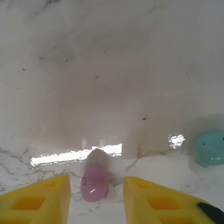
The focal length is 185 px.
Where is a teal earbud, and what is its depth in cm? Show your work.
Pixel: (218, 147)
Endpoints: (216, 131), (221, 165)
Span in the image = √((221 - 216)² + (165 - 131)²) = 34 px
Actual span ≈ 1.5 cm
Depth = focal length × actual span / span in the image = 185 × 1.5 / 34 = 8.2 cm
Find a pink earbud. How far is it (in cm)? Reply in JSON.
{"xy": [95, 184], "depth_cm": 9.8}
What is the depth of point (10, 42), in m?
0.083
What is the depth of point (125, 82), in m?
0.086
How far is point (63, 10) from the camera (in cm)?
7.5
